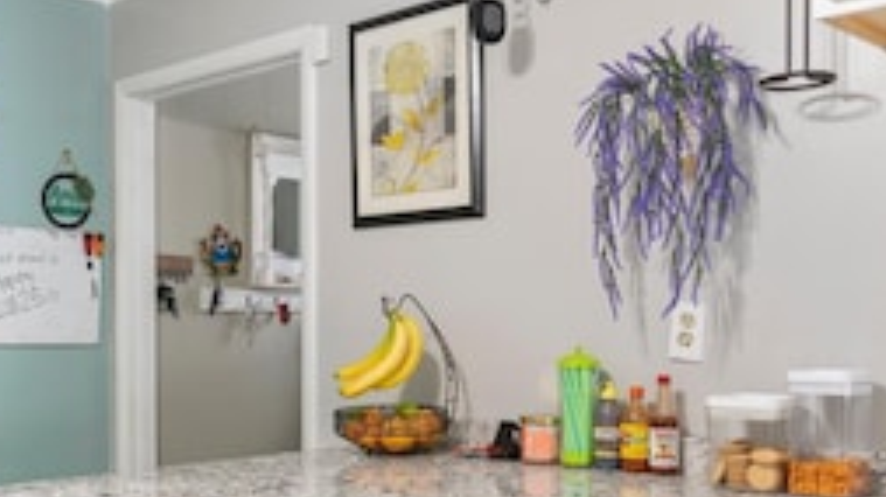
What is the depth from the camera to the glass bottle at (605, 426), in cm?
220.1
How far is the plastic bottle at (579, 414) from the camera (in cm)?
223.4
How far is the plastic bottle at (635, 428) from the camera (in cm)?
213.2
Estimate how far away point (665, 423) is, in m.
2.092
